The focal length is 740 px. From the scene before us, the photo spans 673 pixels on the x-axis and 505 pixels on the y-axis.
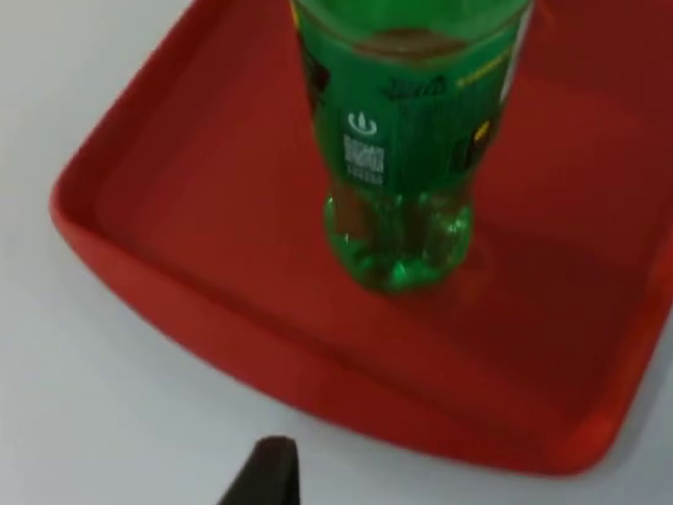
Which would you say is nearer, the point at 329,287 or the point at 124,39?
the point at 329,287

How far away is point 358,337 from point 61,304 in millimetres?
130

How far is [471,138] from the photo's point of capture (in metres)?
0.21

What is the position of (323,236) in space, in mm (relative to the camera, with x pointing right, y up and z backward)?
(-6, 7, -325)

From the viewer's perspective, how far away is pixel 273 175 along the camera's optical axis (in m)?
0.34

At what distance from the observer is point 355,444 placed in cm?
28.9

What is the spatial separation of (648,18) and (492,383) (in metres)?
0.20

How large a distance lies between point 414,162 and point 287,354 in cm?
12.1

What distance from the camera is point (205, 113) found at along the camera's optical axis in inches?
14.07

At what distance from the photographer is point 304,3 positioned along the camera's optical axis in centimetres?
17.1

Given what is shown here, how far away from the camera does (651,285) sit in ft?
1.01

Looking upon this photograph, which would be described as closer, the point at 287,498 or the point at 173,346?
the point at 287,498

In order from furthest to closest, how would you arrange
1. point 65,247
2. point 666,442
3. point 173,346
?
1. point 65,247
2. point 173,346
3. point 666,442

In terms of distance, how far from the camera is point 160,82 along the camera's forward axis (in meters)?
0.36

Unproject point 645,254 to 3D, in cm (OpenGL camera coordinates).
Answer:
(12.9, -0.1, -31.4)

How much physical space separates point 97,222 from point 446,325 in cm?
16.0

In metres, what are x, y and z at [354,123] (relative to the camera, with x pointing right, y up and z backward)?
(0.005, 0.034, -0.196)

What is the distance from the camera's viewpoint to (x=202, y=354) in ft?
0.98

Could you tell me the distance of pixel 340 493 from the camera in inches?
11.09

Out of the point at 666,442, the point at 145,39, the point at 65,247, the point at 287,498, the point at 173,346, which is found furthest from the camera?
the point at 145,39

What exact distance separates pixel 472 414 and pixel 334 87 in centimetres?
15.5

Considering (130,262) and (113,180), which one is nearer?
(130,262)

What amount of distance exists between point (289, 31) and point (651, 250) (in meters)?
0.20
